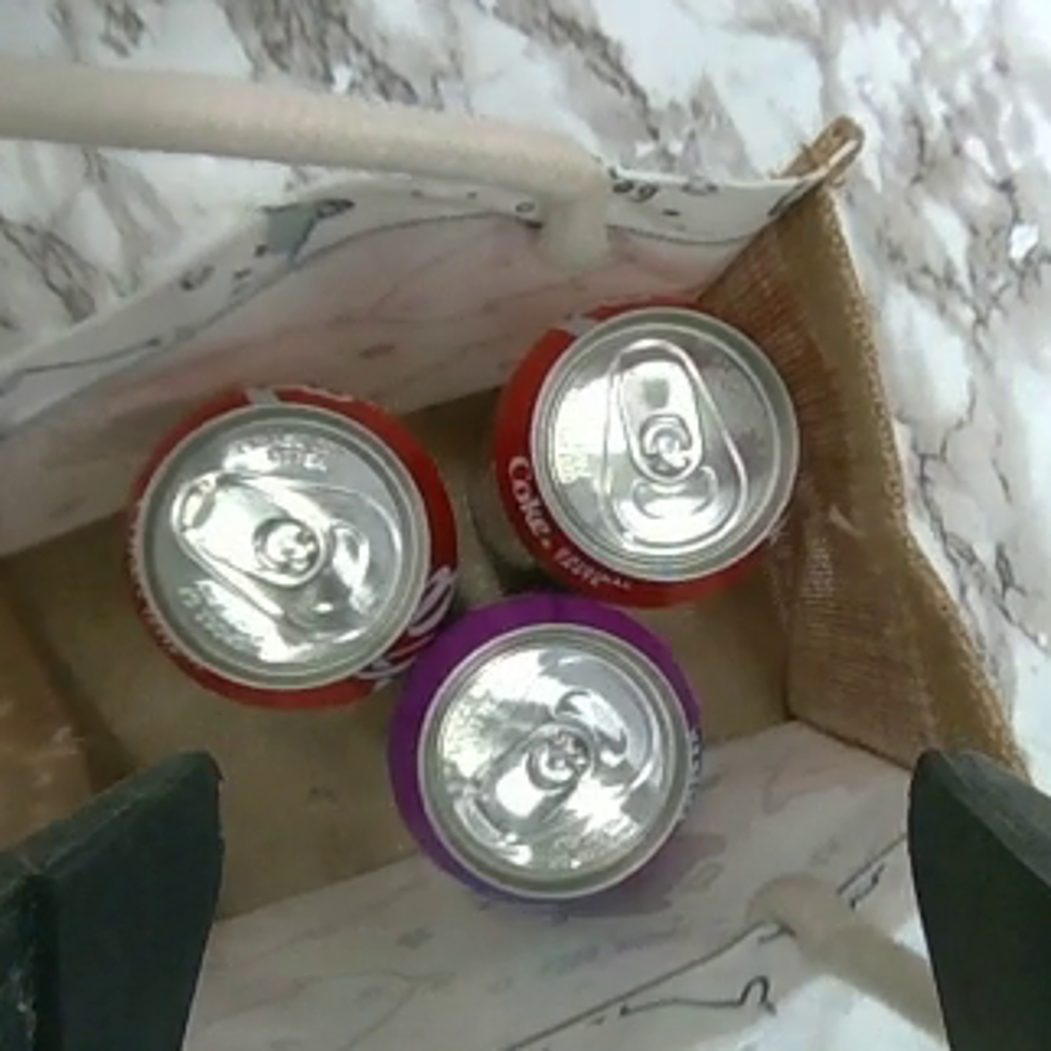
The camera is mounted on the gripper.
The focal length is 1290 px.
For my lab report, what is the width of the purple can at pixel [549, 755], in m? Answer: approximately 0.060 m
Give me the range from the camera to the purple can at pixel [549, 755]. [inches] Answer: approximately 9.9 in
